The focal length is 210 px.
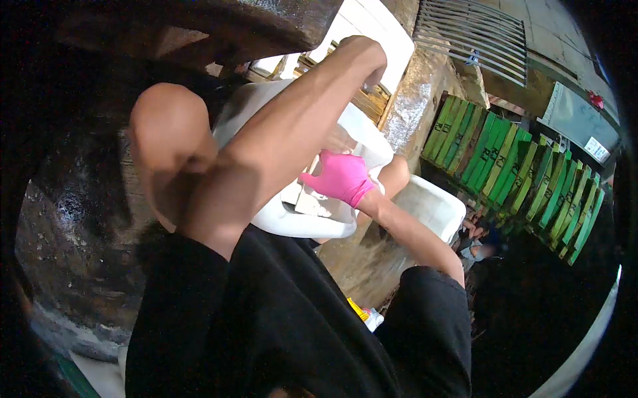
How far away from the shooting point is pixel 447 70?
90.8 centimetres

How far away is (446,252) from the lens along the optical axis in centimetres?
30.5

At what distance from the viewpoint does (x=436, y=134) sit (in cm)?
104.5

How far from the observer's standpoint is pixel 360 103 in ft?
2.065

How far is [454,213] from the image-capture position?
2.774 feet

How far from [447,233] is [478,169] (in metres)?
0.403

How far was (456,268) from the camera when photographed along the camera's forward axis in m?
0.295

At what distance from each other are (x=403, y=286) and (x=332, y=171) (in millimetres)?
234

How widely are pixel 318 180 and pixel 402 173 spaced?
0.701 ft

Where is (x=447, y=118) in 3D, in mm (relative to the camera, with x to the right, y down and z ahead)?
(788, -504, 989)

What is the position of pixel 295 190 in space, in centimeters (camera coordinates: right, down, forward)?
(-4.8, -2.3, 43.5)

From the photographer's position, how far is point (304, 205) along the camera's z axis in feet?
1.425

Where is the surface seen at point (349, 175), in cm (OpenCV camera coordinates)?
(5.7, -4.6, 36.1)

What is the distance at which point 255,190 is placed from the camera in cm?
17.0

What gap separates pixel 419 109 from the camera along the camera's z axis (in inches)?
32.59
